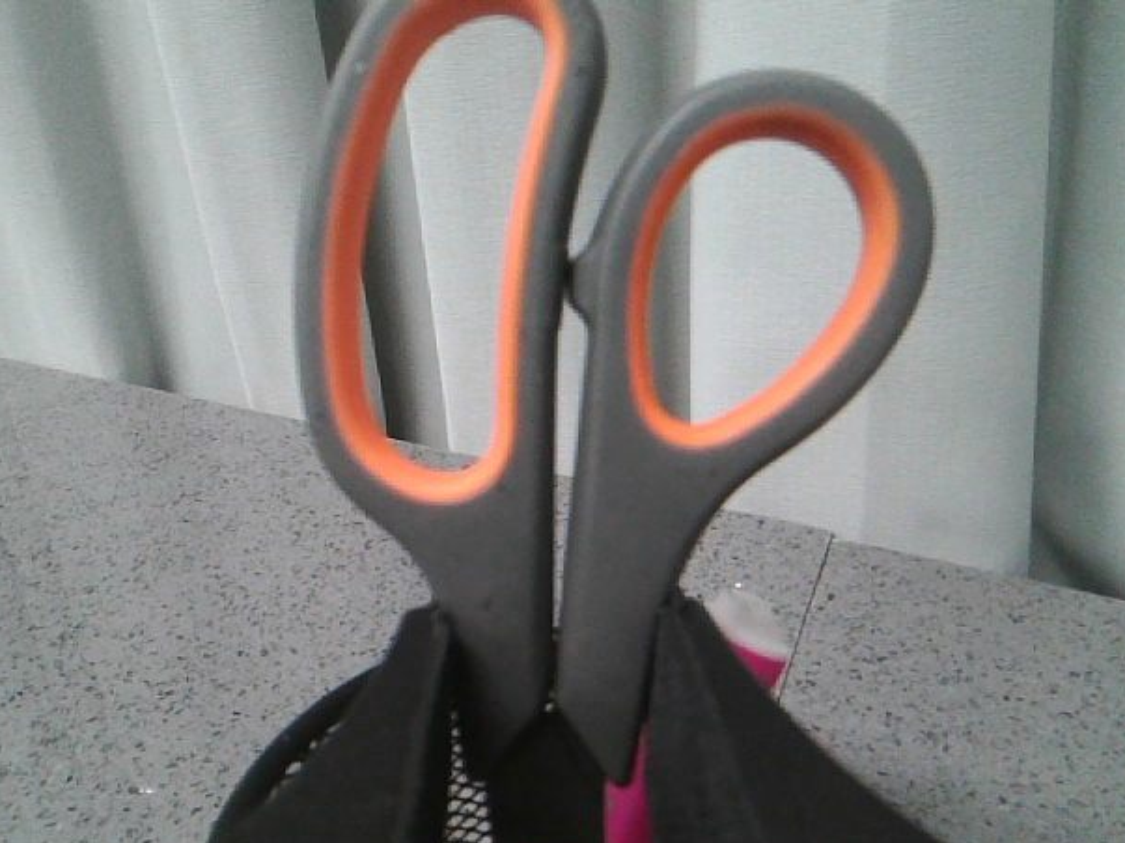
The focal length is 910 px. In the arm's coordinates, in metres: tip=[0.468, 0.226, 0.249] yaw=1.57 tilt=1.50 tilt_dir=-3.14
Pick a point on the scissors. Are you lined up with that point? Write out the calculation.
Scissors: pixel (551, 707)
Spot straight below the gripper: (560, 676)
Offset right in the image ≈ -0.001 m
Offset up in the image ≈ -0.010 m
Image right, in the arm's axes = (cos(yaw), sin(yaw)) = (cos(1.57), sin(1.57)) = (0.001, 1.000)
Image up, in the arm's axes = (-sin(yaw), cos(yaw)) = (-1.000, 0.001)
Move = offset right · image right + offset up · image up = -0.001 · (0.001, 1.000) + (-0.010) · (-1.000, 0.001) = (0.010, -0.001) m
Target = tip + move = (0.468, 0.226) + (0.010, -0.001) = (0.478, 0.225) m
Distance to move = √(0.010² + (-0.001)²) = 0.010 m
Lined up (within 0.02 m)? 0.010 < 0.02, so yes
